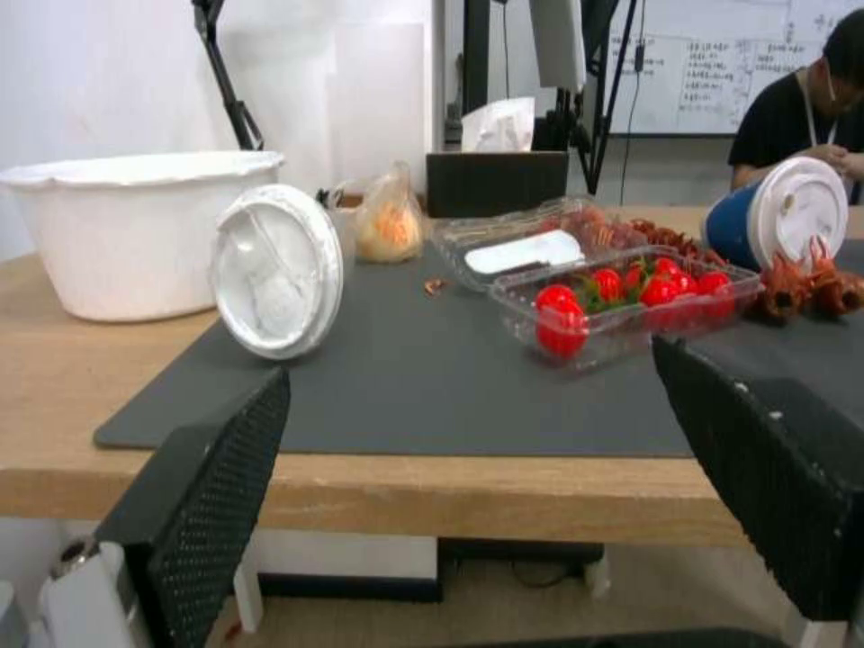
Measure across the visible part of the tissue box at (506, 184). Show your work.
Physical span ~ 22.7 cm
Edges: (426, 185), (566, 184)
Span in the image = sqrt((566 - 426)**2 + (185 - 184)**2) = 140 px
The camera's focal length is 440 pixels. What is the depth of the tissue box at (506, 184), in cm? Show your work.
Depth = focal length * physical span / span in the image = 440 * 22.7 / 140 = 71.3 cm
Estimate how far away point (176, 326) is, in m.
0.37
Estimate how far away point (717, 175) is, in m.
2.66
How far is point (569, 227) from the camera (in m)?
0.48
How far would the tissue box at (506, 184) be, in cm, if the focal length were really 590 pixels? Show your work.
Depth = focal length * physical span / span in the image = 590 * 22.7 / 140 = 95.7 cm
